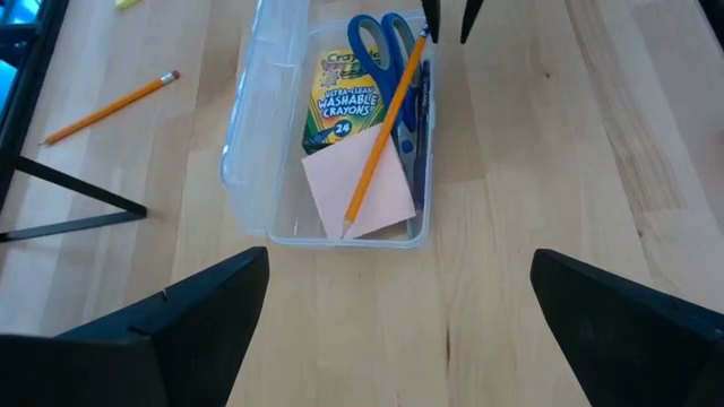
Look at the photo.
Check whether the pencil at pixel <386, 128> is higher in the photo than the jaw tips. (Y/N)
Y

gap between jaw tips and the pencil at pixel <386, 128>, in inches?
7.5 inches

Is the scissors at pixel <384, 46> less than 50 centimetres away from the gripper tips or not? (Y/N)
Y

